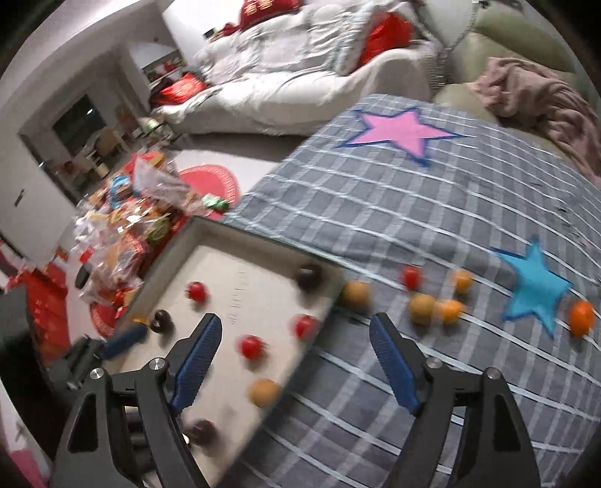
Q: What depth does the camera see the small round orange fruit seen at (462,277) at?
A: Roughly 16.4 cm.
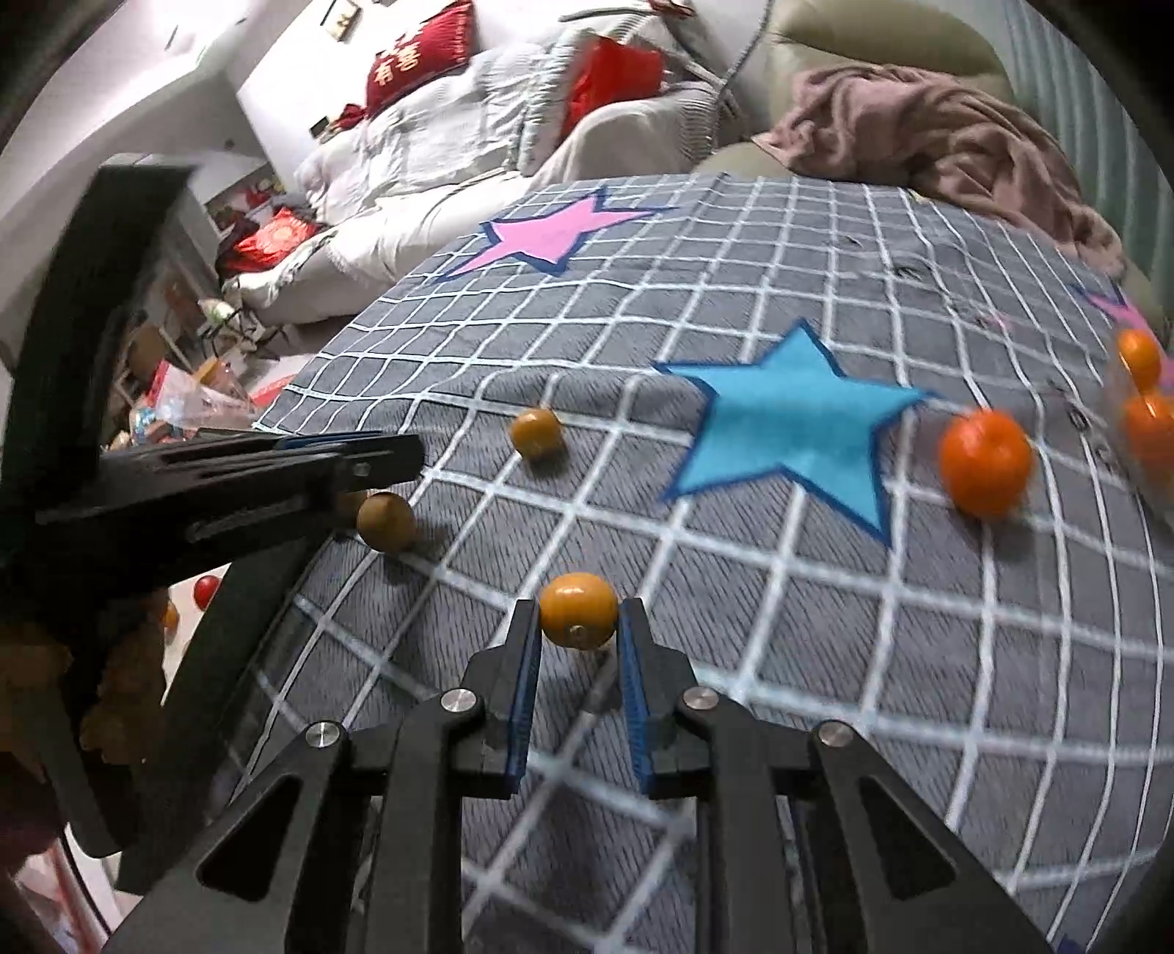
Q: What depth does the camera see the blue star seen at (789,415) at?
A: Roughly 16.1 cm.
